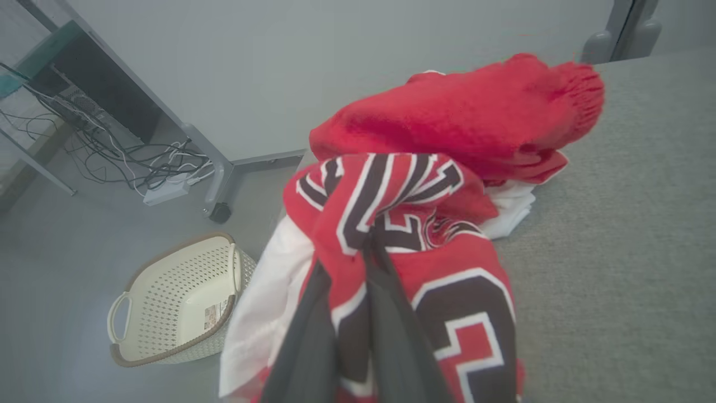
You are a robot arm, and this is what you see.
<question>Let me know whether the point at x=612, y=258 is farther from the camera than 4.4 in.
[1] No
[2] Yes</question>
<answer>[2] Yes</answer>
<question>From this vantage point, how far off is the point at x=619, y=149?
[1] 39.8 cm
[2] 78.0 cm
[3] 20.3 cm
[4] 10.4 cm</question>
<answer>[3] 20.3 cm</answer>
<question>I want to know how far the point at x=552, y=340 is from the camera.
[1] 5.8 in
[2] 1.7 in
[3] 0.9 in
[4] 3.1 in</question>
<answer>[1] 5.8 in</answer>
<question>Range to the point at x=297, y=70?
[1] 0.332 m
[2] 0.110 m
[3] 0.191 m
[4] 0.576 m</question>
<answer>[4] 0.576 m</answer>
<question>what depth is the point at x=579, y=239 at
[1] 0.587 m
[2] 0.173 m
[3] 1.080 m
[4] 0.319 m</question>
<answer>[2] 0.173 m</answer>
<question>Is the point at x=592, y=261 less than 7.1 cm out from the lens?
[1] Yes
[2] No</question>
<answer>[2] No</answer>
